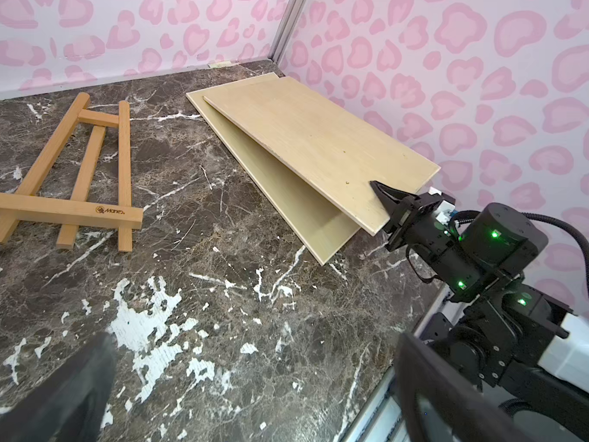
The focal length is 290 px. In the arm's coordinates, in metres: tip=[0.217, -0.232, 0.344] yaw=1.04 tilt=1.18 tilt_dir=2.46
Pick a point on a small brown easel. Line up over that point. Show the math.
Small brown easel: pixel (22, 206)
Spot straight below the gripper: (156, 413)
Offset right in the picture ~ -0.211 m
Offset up in the picture ~ 0.196 m
Picture right, in the arm's axes = (cos(yaw), sin(yaw)) = (cos(1.04), sin(1.04)) = (0.506, 0.862)
Picture up, in the arm's axes = (-sin(yaw), cos(yaw)) = (-0.862, 0.506)
Move = offset right * picture right + offset up * picture up = -0.211 * (0.506, 0.862) + 0.196 * (-0.862, 0.506) = (-0.276, -0.083) m
Goal = tip + move = (0.217, -0.232) + (-0.276, -0.083) = (-0.059, -0.315) m
Distance to move = sqrt((-0.276)**2 + (-0.083)**2) = 0.288 m
Lined up before moving (within 0.02 m)? 0.288 >= 0.02, so no
